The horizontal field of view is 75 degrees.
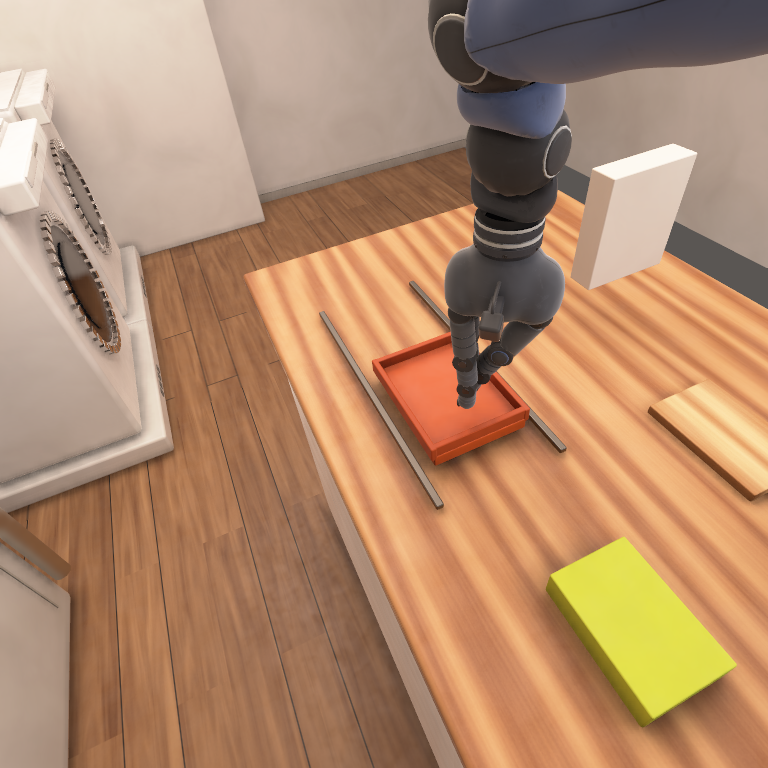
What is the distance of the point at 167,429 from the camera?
179.3cm

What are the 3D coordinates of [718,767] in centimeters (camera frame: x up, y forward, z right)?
(-30.4, 39.6, 26.5)

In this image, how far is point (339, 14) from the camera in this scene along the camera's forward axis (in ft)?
8.83

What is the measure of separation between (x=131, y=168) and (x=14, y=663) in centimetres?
225.5

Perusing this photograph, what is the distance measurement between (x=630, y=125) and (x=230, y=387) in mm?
2407

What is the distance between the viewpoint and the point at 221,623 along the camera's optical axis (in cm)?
134.8

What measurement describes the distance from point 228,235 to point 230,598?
2141mm

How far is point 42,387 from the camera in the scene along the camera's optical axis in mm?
1484

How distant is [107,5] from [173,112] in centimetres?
45.0

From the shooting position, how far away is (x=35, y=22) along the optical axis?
80.47 inches

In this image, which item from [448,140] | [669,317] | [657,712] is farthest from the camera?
[448,140]

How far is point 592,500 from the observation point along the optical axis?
56.8cm

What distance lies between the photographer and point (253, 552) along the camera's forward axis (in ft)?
4.87

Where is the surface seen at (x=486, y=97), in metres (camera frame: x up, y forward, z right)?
(0.184, 0.320, 0.066)

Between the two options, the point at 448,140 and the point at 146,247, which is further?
the point at 448,140

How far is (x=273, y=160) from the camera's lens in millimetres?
3027

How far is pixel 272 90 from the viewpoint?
2789 mm

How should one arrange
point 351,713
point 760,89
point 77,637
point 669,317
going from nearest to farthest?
point 669,317, point 351,713, point 77,637, point 760,89

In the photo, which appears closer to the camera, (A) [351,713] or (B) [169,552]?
(A) [351,713]

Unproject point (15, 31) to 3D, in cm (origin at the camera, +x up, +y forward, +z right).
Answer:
(143.7, 203.7, -150.2)

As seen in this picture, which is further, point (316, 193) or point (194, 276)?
point (316, 193)

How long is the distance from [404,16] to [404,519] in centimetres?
317.5

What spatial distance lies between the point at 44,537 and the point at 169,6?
2.22 metres
